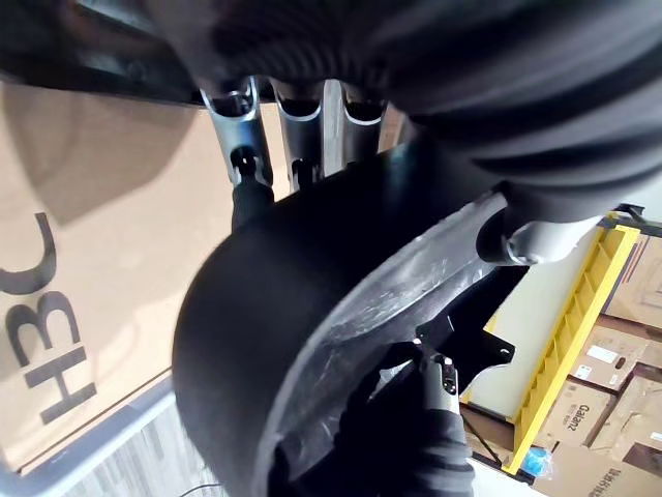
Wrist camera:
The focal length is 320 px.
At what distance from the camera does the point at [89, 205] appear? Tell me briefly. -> Looks like 22.2 cm.
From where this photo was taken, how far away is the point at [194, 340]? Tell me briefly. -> 9.2 cm from the camera.
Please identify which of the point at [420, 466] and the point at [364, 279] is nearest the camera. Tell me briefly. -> the point at [364, 279]
